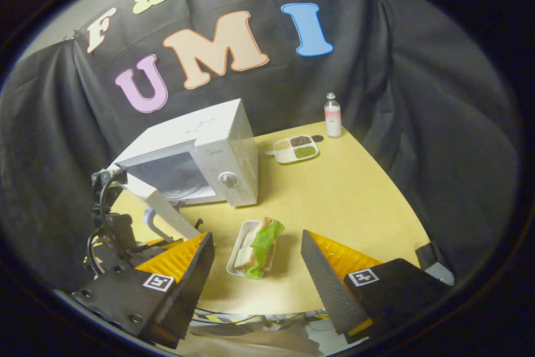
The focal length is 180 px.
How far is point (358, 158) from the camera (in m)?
0.498
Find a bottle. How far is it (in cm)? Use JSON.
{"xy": [333, 116], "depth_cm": 56.1}
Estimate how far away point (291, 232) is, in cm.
38.2
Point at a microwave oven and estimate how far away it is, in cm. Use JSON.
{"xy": [209, 152], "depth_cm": 36.8}
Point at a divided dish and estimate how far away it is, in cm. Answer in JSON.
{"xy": [295, 149], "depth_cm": 61.6}
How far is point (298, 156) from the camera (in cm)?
58.1
